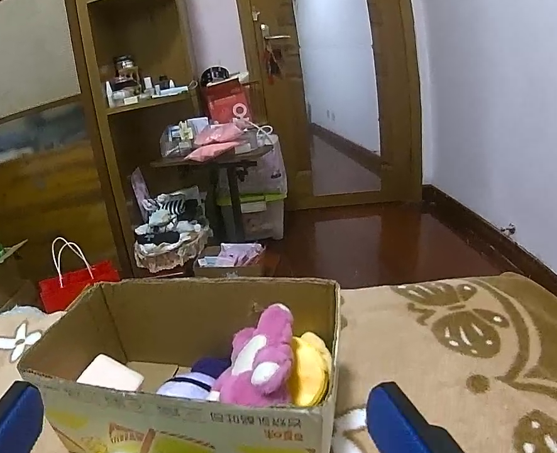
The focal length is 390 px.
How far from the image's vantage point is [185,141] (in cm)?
133.4

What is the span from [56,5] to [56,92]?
341 mm

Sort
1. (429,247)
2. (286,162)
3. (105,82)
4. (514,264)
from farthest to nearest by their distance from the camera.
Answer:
(286,162)
(429,247)
(514,264)
(105,82)

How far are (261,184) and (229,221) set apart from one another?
202mm

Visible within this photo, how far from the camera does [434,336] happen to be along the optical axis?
0.404 m

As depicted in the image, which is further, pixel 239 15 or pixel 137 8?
pixel 239 15

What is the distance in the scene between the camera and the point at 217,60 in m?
1.762

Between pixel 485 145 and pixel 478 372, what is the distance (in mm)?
1495

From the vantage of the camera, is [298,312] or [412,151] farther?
[412,151]

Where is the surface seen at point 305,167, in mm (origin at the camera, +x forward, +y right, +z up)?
(2022, 144, 310)

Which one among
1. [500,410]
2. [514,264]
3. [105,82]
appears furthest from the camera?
[514,264]

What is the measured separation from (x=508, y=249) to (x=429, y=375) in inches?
53.71

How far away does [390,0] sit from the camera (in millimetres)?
1754

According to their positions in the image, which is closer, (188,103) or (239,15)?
(188,103)

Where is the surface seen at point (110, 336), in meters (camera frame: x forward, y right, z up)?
(0.375, -0.177, -0.116)

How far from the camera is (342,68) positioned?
1905mm

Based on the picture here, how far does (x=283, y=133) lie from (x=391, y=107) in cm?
60.8

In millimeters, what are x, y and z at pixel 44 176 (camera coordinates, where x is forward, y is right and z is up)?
(1353, -921, 227)

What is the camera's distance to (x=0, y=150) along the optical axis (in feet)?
4.235

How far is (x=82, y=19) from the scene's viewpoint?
1.089m

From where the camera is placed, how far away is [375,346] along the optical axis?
15.65 inches

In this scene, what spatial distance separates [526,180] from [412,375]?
1305 millimetres

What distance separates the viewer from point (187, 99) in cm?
148.5
